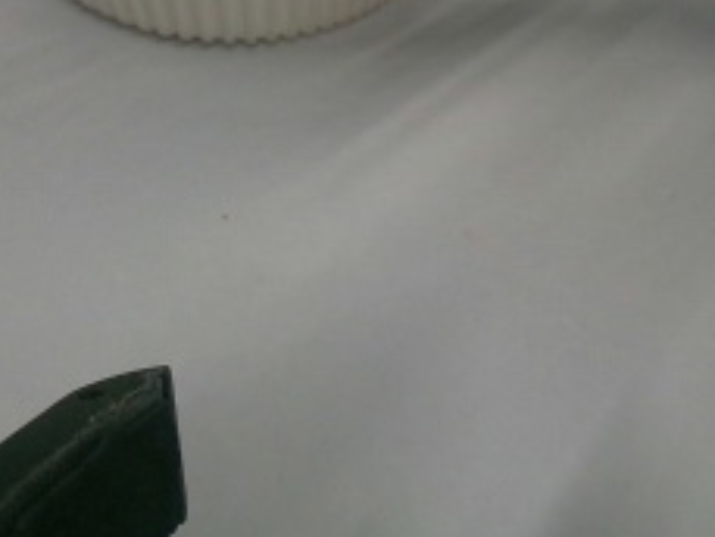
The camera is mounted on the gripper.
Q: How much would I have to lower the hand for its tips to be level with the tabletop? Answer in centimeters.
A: About 4.2 centimetres
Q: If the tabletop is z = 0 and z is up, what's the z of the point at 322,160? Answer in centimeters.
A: About 0.0 centimetres
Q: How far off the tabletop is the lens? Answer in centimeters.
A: About 13.5 centimetres
